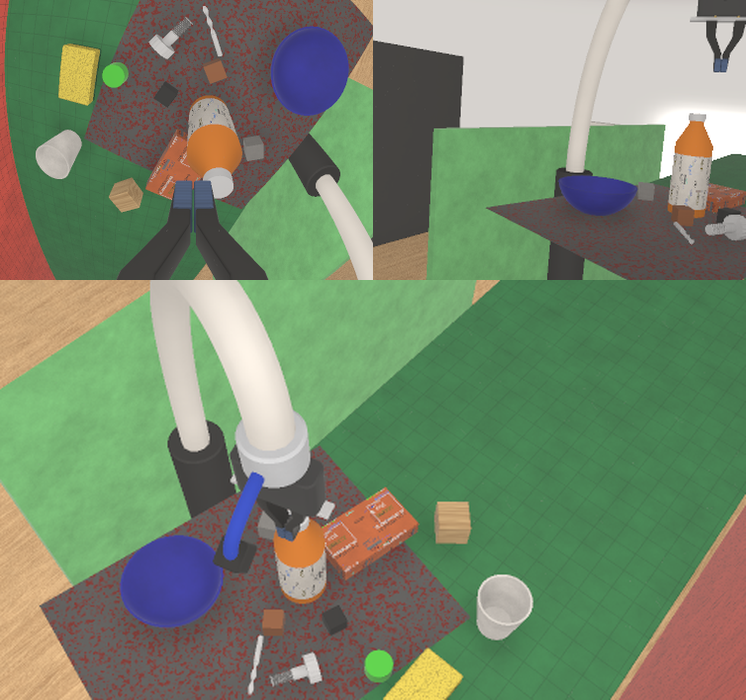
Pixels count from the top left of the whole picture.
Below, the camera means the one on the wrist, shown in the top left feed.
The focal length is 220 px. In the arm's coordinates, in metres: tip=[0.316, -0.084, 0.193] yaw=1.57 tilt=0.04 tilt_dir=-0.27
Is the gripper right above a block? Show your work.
Block: at (166, 94)
Spot straight below the gripper: (194, 80)
Error right in the picture ≈ -0.043 m
Error up in the picture ≈ -0.015 m
Picture right, in the arm's axes = (cos(yaw), sin(yaw)) = (cos(1.57), sin(1.57)) = (0.001, 1.000)
Picture up, in the arm's axes = (-sin(yaw), cos(yaw)) = (-1.000, 0.001)
Move = error right · picture right + error up · picture up = -0.043 · (0.001, 1.000) + (-0.015) · (-1.000, 0.001) = (0.015, -0.043) m
Target = tip + move = (0.316, -0.084) + (0.015, -0.043) = (0.331, -0.127) m
Length of the move = √(0.015² + (-0.043)²) = 0.046 m
Lined up (within 0.02 m)? 0.046 ≥ 0.02, so no
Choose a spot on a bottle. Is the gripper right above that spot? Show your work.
Bottle: at (213, 143)
Spot straight below the gripper: (194, 80)
Error right in the picture ≈ 0.020 m
Error up in the picture ≈ -0.034 m
Picture right, in the arm's axes = (cos(yaw), sin(yaw)) = (cos(1.57), sin(1.57)) = (0.001, 1.000)
Picture up, in the arm's axes = (-sin(yaw), cos(yaw)) = (-1.000, 0.001)
Move = error right · picture right + error up · picture up = 0.020 · (0.001, 1.000) + (-0.034) · (-1.000, 0.001) = (0.034, 0.020) m
Target = tip + move = (0.316, -0.084) + (0.034, 0.020) = (0.350, -0.064) m
Length of the move = √(0.034² + 0.020²) = 0.039 m
Lined up (within 0.02 m)? 0.039 ≥ 0.02, so no
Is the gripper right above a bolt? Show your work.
Bolt: at (168, 40)
Spot straight below the gripper: (194, 80)
Error right in the picture ≈ -0.036 m
Error up in the picture ≈ 0.068 m
Picture right, in the arm's axes = (cos(yaw), sin(yaw)) = (cos(1.57), sin(1.57)) = (0.001, 1.000)
Picture up, in the arm's axes = (-sin(yaw), cos(yaw)) = (-1.000, 0.001)
Move = error right · picture right + error up · picture up = -0.036 · (0.001, 1.000) + 0.068 · (-1.000, 0.001) = (-0.068, -0.036) m
Target = tip + move = (0.316, -0.084) + (-0.068, -0.036) = (0.248, -0.120) m
Length of the move = √((-0.068)² + (-0.036)²) = 0.077 m
Lined up (within 0.02 m)? 0.077 ≥ 0.02, so no
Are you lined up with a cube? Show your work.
Cube: at (215, 70)
Spot straight below the gripper: (194, 80)
Error right in the picture ≈ 0.030 m
Error up in the picture ≈ 0.022 m
Picture right, in the arm's axes = (cos(yaw), sin(yaw)) = (cos(1.57), sin(1.57)) = (0.001, 1.000)
Picture up, in the arm's axes = (-sin(yaw), cos(yaw)) = (-1.000, 0.001)
Move = error right · picture right + error up · picture up = 0.030 · (0.001, 1.000) + 0.022 · (-1.000, 0.001) = (-0.022, 0.030) m
Target = tip + move = (0.316, -0.084) + (-0.022, 0.030) = (0.294, -0.054) m
Length of the move = √((-0.022)² + 0.030²) = 0.037 m
Lined up (within 0.02 m)? 0.037 ≥ 0.02, so no
